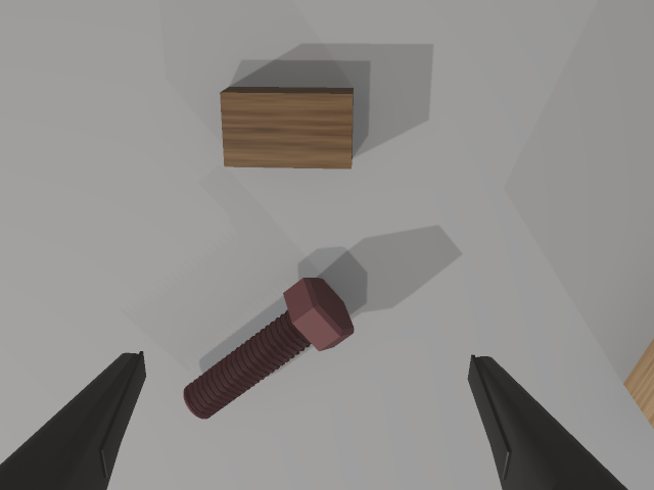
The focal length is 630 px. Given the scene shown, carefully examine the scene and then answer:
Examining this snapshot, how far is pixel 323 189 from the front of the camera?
0.930ft

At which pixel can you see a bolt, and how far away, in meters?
(273,346), 0.287 meters

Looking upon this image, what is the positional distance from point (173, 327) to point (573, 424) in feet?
0.685

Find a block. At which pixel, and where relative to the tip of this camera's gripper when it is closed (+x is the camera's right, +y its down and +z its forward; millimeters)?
(287, 127), offset (-12, -76, 110)

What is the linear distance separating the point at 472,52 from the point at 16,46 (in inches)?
7.56

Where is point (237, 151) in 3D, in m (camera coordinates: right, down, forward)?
(-0.037, -0.039, 0.260)

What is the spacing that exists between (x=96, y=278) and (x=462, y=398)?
19.1cm

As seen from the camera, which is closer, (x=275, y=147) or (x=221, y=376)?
(x=275, y=147)

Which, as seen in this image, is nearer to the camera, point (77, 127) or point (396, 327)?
point (77, 127)

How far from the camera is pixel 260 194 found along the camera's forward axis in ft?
0.939

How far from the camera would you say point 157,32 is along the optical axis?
0.263 metres

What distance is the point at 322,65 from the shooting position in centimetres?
26.4

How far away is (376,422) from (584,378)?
0.106m

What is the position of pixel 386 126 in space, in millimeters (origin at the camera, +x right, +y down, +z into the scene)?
(26, -51, 272)

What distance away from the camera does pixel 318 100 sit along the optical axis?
0.251 meters

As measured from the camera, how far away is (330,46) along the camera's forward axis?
26.1 centimetres

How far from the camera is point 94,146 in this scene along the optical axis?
11.11 inches

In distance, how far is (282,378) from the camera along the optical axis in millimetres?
321
